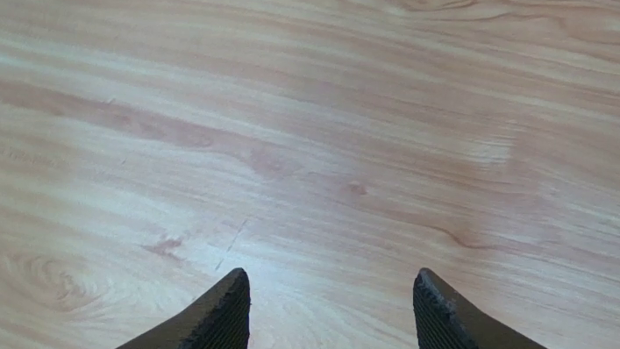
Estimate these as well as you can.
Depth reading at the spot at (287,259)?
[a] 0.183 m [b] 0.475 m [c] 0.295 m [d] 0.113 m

[c] 0.295 m

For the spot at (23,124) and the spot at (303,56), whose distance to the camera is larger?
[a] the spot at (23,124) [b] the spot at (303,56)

[a] the spot at (23,124)

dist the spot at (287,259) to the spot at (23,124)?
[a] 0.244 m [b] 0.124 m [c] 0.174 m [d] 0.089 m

[c] 0.174 m

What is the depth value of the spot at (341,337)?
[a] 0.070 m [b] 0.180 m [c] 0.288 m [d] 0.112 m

[c] 0.288 m

